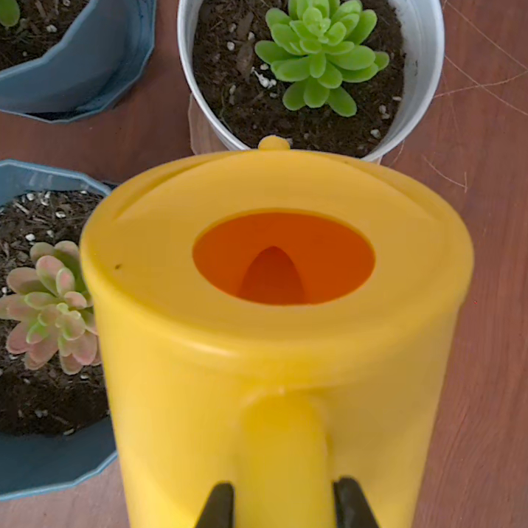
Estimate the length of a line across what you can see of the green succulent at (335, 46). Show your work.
Real span: about 5.6 cm
Edge pixels: (277, 78), (375, 26)
Span in pixels = sqrt((375 - 277)^2 + (78 - 26)^2) = 111 px
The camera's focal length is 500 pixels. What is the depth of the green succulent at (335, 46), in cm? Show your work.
Distance = focal length * real span / span in pixels = 500 * 5.6 / 111 = 25.2 cm
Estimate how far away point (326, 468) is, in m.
0.077
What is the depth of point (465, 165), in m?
0.376
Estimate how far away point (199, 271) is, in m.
0.097
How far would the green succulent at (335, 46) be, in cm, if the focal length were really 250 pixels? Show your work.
Distance = focal length * real span / span in pixels = 250 * 5.6 / 111 = 12.6 cm
